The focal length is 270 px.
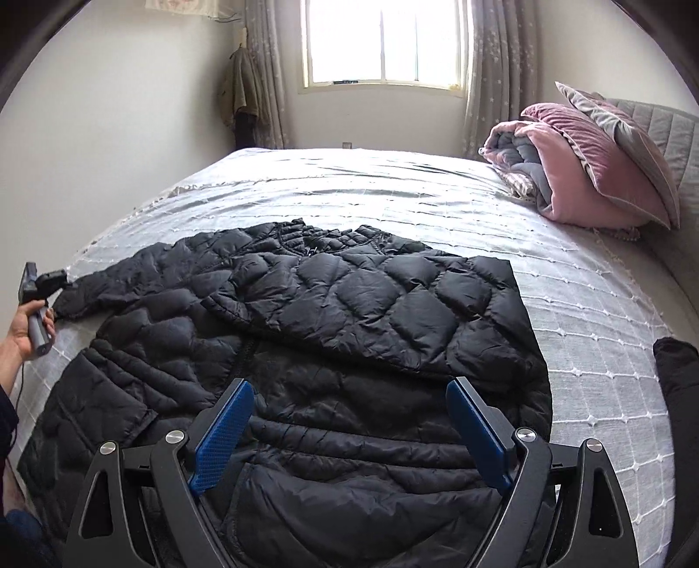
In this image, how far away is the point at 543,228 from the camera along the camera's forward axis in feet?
1.83

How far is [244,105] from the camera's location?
5.224ft

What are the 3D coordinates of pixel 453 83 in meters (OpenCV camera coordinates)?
(0.922, -1.980, 1.665)

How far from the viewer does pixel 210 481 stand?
0.208ft

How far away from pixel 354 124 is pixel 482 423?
8.488 ft

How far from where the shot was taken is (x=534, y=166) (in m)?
0.64

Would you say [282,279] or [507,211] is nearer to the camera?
[282,279]

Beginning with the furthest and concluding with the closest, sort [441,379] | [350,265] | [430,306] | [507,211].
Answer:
1. [507,211]
2. [350,265]
3. [430,306]
4. [441,379]

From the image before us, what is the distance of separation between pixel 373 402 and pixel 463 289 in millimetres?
167

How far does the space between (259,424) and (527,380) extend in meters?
0.25

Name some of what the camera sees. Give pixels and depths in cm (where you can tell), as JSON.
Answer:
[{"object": "bright window", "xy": [380, 42]}, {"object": "padded grey headboard", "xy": [673, 130]}, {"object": "pillow", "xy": [620, 130]}, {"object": "bedspread", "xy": [589, 306]}, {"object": "jacket", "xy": [349, 315], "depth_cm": 27.6}]

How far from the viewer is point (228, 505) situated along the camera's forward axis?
0.470ft

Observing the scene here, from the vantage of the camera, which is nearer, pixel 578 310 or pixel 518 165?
pixel 578 310

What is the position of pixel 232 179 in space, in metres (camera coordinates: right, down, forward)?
(-0.432, -0.470, 0.858)

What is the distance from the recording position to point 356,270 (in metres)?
0.33

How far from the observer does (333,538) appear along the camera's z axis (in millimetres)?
120

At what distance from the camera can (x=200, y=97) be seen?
1.41 metres

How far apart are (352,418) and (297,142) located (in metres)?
2.62
